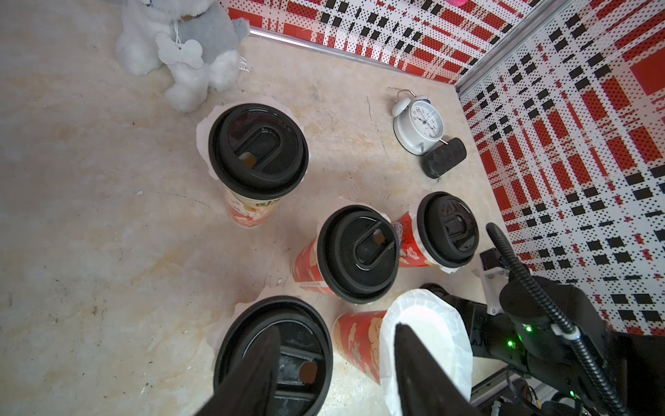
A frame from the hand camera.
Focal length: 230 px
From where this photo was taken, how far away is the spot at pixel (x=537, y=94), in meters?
0.624 m
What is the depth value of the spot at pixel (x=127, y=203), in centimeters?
30.8 cm
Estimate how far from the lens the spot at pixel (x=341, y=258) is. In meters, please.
0.208 m
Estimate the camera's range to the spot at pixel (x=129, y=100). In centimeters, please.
34.8 cm
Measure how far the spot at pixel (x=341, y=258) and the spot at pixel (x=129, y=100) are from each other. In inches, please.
15.4 in
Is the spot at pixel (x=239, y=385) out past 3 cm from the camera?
Yep
